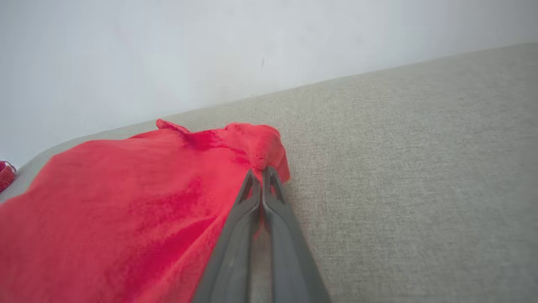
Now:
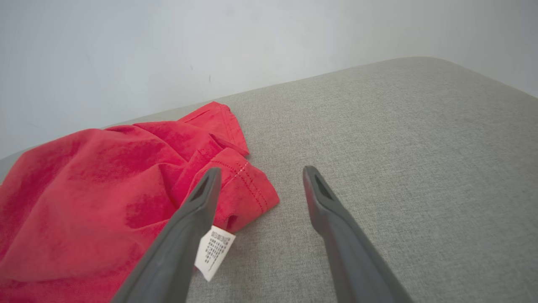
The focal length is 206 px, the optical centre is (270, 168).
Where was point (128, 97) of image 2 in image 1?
[169, 85]
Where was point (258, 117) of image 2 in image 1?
[366, 139]
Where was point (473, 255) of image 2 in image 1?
out of view
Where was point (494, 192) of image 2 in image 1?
out of view
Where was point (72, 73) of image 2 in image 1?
[107, 58]
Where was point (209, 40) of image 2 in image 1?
[266, 10]
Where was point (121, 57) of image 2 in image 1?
[159, 37]
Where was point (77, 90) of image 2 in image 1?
[114, 77]
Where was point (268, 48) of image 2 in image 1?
[345, 18]
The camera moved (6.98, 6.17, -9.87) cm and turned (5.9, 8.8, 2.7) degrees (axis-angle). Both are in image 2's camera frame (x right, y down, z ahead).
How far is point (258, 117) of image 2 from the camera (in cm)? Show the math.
Same point in image 1: (366, 139)
Lens distortion: small
Corrected for the turn = (366, 139) rotated by (-5.9, -8.8, -2.7) degrees = (328, 158)
Disparity in x = 328 - 258 = 70 px
Pixels from centre = 328 - 270 = 58 px
Depth = (focal length * move right - pixels from centre * move ahead) / disparity = (206 * 6.98 - 58 * (-9.87)) / 70 = (1437.88 - (-572.46)) / 70 = 2010.34 / 70 = 28.7 cm
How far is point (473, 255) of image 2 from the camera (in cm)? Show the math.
Same point in image 1: out of view, so can't triangulate
Depth ~ 12.0 cm
